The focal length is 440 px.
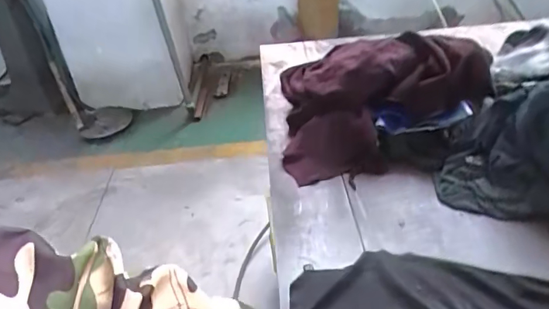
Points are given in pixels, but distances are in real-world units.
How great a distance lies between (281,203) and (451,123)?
10.71 inches

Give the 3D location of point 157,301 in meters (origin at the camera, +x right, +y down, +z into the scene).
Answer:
(-0.067, 0.084, 0.250)

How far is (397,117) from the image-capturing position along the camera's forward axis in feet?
2.15

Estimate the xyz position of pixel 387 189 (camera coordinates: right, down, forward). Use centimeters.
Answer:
(15.4, 4.9, 59.9)

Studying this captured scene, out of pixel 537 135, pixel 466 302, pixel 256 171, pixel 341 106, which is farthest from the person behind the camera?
pixel 256 171

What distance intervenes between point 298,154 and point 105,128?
4.619 feet

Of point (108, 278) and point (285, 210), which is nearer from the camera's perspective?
point (108, 278)

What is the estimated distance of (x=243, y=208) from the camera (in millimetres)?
1589

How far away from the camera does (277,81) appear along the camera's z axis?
2.857ft

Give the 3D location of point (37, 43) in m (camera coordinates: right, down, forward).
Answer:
(-0.959, -0.452, 1.771)

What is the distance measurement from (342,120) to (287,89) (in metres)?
0.18

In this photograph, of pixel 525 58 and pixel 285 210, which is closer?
pixel 285 210

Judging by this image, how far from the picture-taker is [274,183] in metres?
0.63

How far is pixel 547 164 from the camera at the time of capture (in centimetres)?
53.1

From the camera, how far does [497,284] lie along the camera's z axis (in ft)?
1.49

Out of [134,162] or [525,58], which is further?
[134,162]

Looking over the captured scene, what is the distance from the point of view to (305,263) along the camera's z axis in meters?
0.50

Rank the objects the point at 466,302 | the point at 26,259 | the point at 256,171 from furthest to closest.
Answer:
1. the point at 256,171
2. the point at 466,302
3. the point at 26,259

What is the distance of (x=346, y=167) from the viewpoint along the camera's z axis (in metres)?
0.63

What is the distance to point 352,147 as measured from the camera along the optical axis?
2.083ft

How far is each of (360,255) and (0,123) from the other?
2.12 metres

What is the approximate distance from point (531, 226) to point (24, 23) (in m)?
1.87

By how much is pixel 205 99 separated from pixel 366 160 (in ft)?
6.00
